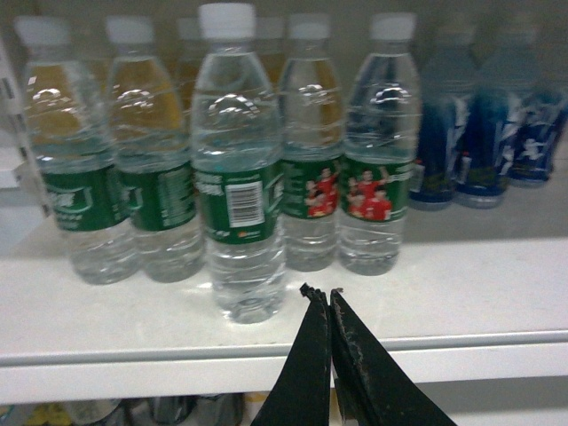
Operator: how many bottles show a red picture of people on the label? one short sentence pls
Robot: Two bottles show a red picture of people on the label.
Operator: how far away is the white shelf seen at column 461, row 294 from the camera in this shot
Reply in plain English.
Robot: The white shelf seen at column 461, row 294 lies at roughly 33 cm from the camera.
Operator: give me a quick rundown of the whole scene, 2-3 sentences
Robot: Clear plastic water bottles with white caps and green labels stand on a white shelf, with blue bottles at the back right. A dark pointed gripper reaches in from the bottom of the view. Some blurry items are partly visible below the shelf.
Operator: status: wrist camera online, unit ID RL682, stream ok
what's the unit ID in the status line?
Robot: Unit ID is RL682
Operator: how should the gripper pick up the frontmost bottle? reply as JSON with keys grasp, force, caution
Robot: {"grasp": "close around the body from the sides, keeping it upright", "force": "gentle but firm, thin plastic can dent", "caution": "avoid knocking the bottles close behind it"}
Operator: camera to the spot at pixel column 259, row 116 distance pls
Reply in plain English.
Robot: The z-distance from the camera to the spot at pixel column 259, row 116 is 23 cm.
